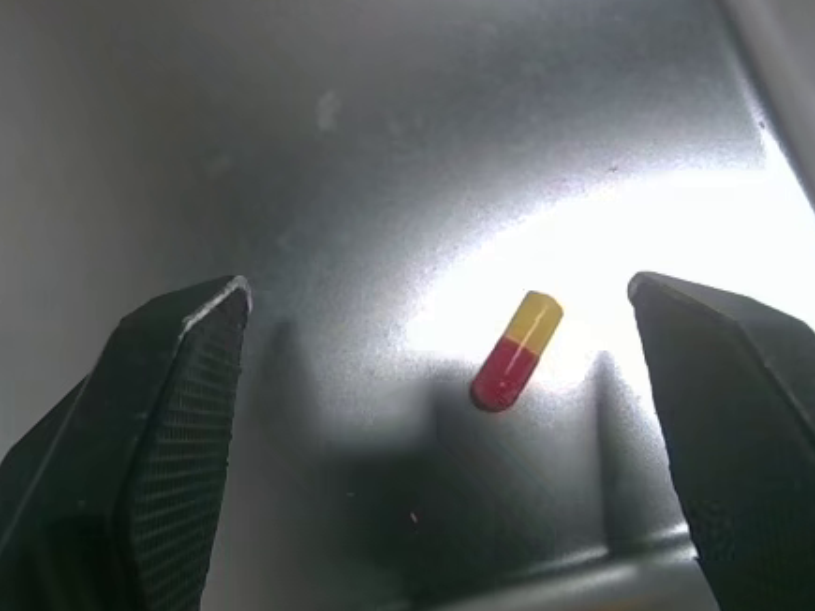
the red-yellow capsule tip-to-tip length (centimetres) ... 2.1
